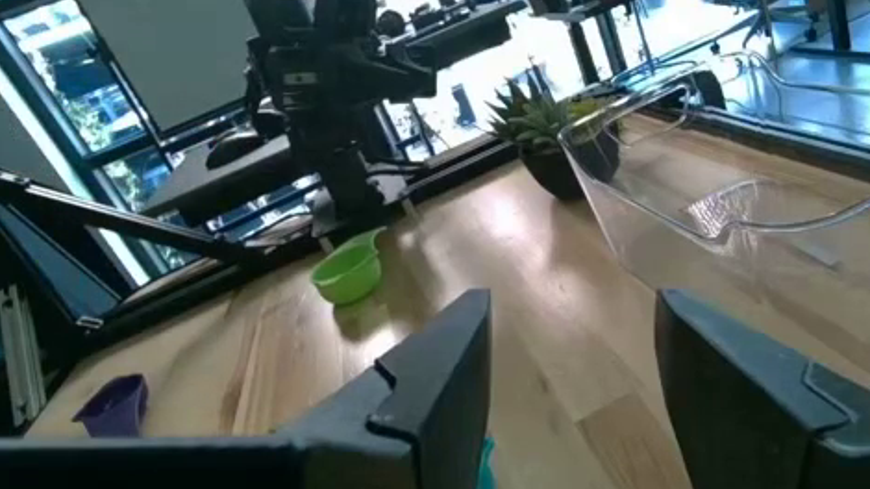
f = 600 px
[INFO] the basket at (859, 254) distance (gripper tips): 18.8 cm
